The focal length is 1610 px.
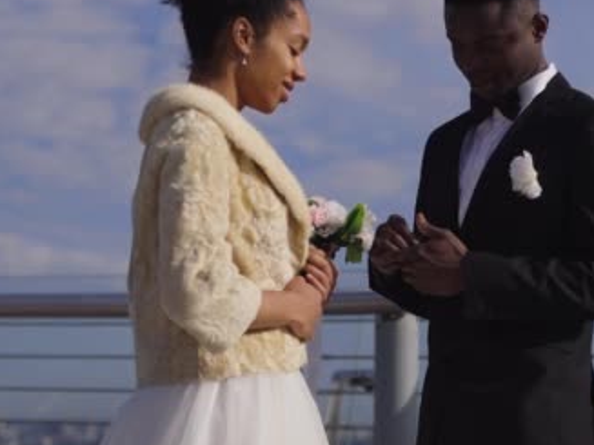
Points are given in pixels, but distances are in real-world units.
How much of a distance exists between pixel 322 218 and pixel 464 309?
0.34 meters

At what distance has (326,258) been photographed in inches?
115

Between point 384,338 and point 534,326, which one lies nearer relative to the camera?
point 534,326

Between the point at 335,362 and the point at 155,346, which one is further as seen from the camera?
the point at 335,362

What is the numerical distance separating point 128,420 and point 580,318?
0.82 meters

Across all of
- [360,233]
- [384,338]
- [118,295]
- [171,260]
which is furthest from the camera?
[118,295]

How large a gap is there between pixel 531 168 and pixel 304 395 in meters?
0.58

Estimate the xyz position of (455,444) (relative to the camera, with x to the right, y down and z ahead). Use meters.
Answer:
(0.29, 0.40, 2.92)

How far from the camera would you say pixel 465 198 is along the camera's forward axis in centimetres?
311

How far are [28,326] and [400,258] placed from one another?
336cm

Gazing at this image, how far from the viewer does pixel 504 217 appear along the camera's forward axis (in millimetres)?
2984

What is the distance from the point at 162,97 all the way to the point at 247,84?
0.55 ft

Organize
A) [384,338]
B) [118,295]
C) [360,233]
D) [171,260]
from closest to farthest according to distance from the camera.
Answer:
[171,260] → [360,233] → [384,338] → [118,295]

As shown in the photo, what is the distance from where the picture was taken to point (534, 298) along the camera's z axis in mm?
2818

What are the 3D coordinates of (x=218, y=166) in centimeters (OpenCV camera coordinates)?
(-13, -9, 263)

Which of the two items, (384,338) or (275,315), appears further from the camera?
(384,338)

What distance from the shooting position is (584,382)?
2.93 metres

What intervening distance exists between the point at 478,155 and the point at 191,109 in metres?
0.71

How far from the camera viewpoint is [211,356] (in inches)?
106

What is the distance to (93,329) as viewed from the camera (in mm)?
5952

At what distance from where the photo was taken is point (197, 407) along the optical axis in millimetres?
2675

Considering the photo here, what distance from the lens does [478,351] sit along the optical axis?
9.62 ft

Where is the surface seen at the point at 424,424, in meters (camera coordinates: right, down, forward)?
(0.24, 0.38, 3.02)
